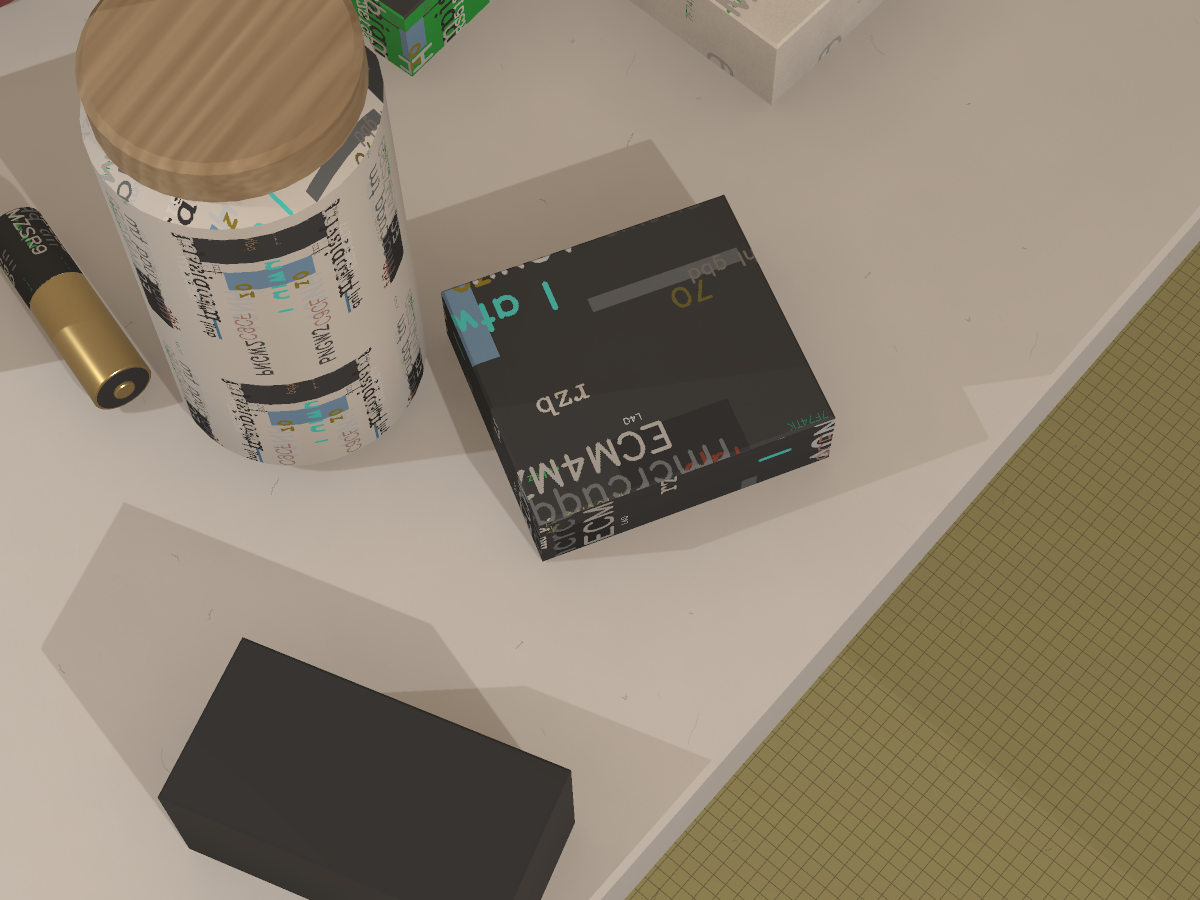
Input: How far back from the lens is the box at column 636, row 376?
(a) 61.1 centimeters
(b) 27.9 centimeters
(c) 12.7 centimeters
Output: a
Input: Estimate the camera's range to the jar at column 259, row 215.
(a) 51.1 centimeters
(b) 27.9 centimeters
(c) 15.2 centimeters
Output: a
Input: Quick check: how far is the jar at column 259, row 215 from pixel column 390, row 57?
(a) 9.5 centimeters
(b) 37.4 centimeters
(c) 4.8 centimeters
(d) 18.9 centimeters
Output: d
Input: How far off is the battery at column 70, row 310 from whoever took this picture?
(a) 63.1 centimeters
(b) 30.7 centimeters
(c) 15.0 centimeters
Output: a
Input: How far is pixel column 390, row 57 from me, looking through this camera?
(a) 45.3 centimeters
(b) 68.7 centimeters
Output: b
Input: How much distance separates the camera from pixel column 594, row 678?
(a) 589.2 centimeters
(b) 59.9 centimeters
(c) 128.4 centimeters
(d) 275.0 centimeters
Output: b
Input: Along the viewing direction, how far away is pixel column 544, row 413?
(a) 102.2 centimeters
(b) 36.0 centimeters
(c) 60.7 centimeters
Output: c
